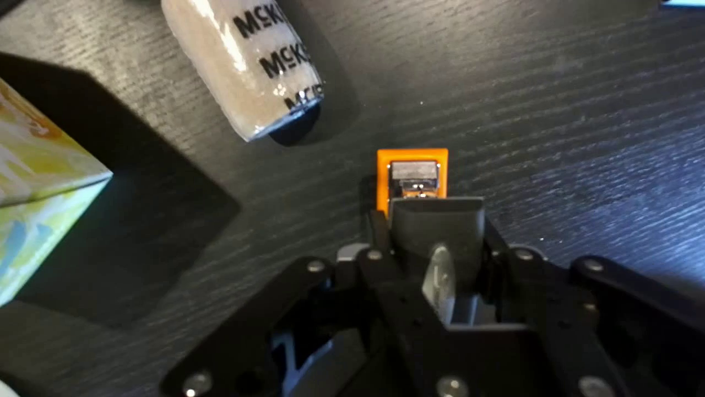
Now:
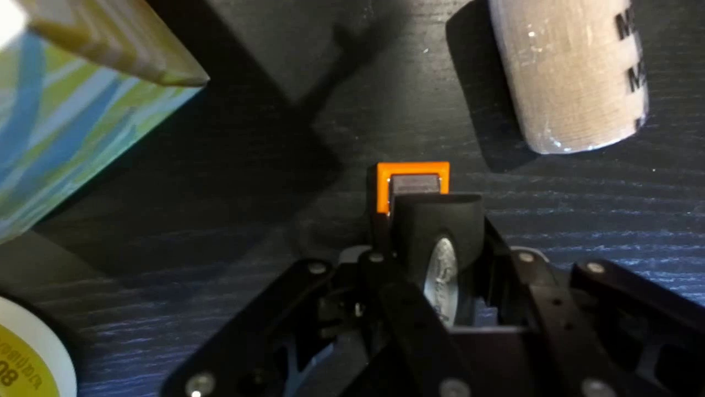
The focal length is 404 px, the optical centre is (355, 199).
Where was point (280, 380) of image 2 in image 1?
on the gripper
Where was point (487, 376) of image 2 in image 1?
on the gripper
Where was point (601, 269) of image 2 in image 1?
on the gripper
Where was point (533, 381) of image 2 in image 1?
on the gripper
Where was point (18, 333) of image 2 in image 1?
out of view
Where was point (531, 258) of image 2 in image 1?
on the gripper
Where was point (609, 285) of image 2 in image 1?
on the gripper
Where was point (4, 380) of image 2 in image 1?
out of view
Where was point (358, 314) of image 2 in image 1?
on the gripper
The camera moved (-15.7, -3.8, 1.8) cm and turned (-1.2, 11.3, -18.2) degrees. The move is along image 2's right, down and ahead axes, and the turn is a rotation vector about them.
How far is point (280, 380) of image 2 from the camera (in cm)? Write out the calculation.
Same point in image 1: it moves with the camera, so can't triangulate
Depth ≈ 9.1 cm
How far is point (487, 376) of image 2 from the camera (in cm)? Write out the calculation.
Same point in image 1: it moves with the camera, so can't triangulate
Depth ≈ 8.3 cm
